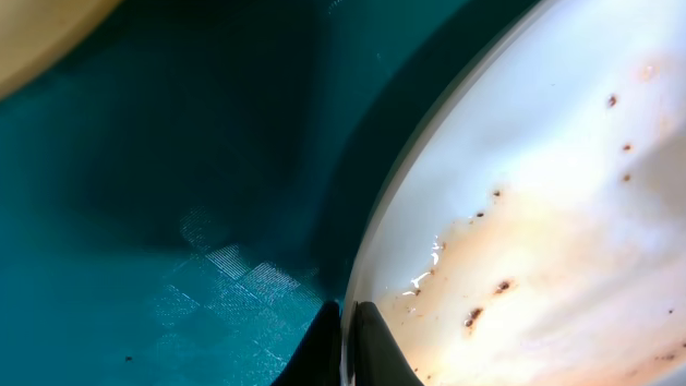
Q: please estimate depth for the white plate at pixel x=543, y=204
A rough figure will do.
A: 96 mm
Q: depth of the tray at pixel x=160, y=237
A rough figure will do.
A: 89 mm
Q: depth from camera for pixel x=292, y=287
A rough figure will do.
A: 101 mm
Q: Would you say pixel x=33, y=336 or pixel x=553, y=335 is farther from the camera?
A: pixel x=553, y=335
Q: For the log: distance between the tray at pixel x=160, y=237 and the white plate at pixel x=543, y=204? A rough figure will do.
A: 101 mm
